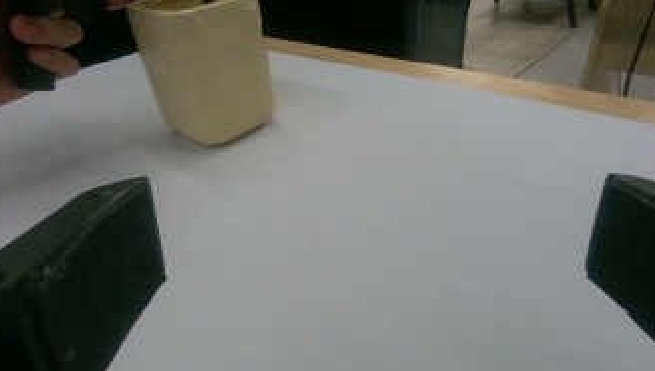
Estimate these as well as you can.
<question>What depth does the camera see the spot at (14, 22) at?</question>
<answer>~300 mm</answer>
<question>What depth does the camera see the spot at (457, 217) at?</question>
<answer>~268 mm</answer>
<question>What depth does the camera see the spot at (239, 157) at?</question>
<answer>~358 mm</answer>
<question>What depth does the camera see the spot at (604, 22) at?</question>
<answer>~1335 mm</answer>
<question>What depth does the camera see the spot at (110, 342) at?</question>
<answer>~72 mm</answer>
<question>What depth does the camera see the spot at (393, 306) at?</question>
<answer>~214 mm</answer>
